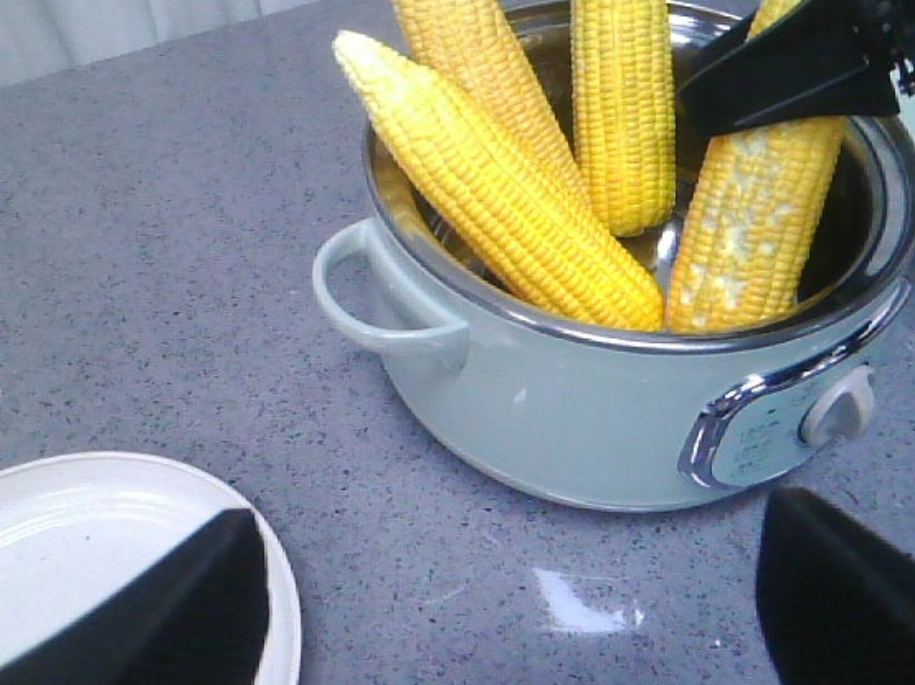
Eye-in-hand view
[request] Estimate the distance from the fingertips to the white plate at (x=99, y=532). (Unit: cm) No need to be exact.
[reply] 31 centimetres
